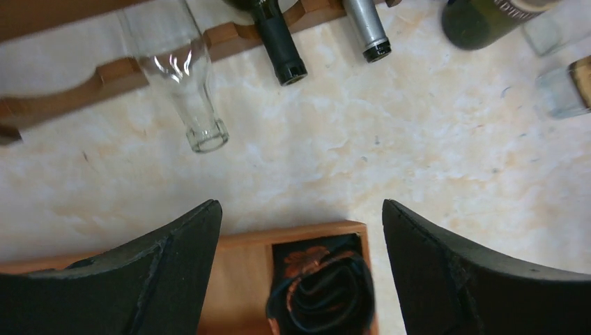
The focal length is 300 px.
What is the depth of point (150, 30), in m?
0.219
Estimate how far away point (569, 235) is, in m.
0.370
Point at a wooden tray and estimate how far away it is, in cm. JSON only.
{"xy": [239, 287], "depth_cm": 28.8}
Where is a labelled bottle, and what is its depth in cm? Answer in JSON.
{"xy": [372, 27], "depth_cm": 30.0}
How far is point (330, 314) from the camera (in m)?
0.246
